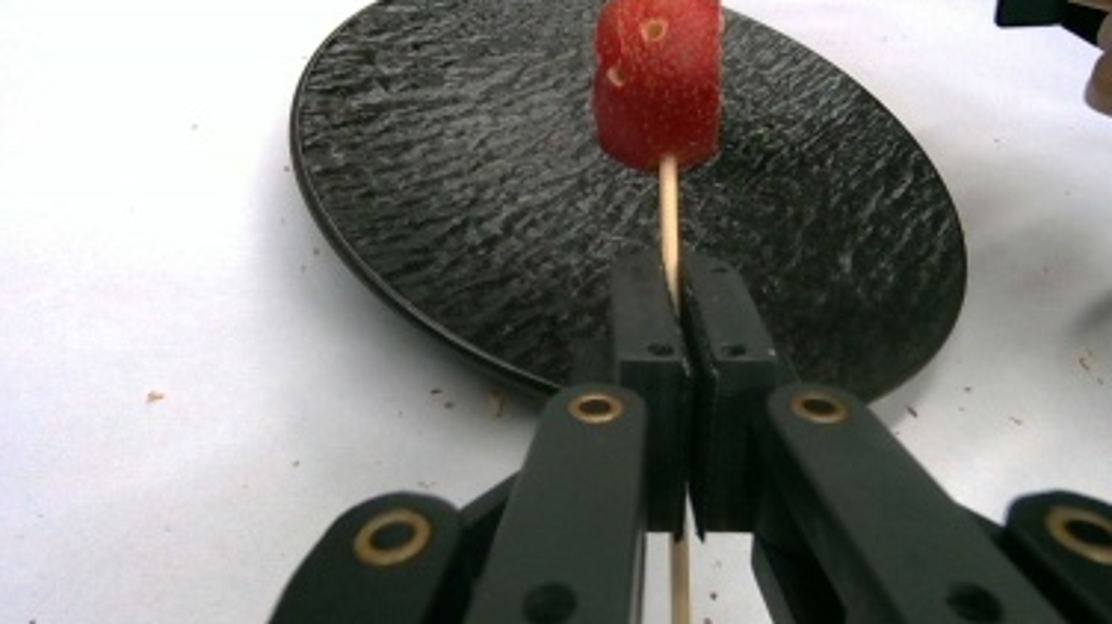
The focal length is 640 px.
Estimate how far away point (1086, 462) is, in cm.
17.9
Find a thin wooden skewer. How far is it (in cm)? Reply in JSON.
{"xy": [675, 551], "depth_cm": 8.7}
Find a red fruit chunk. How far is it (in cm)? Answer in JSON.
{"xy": [658, 31], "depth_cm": 10.0}
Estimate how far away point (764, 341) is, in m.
0.081
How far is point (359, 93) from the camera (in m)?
0.187
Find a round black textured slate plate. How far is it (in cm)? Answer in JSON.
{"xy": [480, 211], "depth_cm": 17.5}
